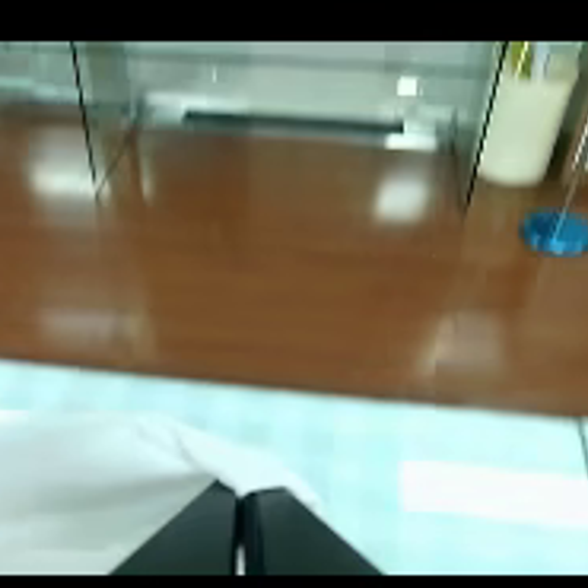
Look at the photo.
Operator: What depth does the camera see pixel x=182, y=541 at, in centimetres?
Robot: 13.9 centimetres.
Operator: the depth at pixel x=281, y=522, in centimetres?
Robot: 15.3 centimetres.
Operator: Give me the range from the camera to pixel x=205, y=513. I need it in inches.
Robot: 6.1 inches.
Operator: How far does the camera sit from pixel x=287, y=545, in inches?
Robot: 5.5 inches.
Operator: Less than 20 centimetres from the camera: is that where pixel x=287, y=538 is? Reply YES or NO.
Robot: YES.
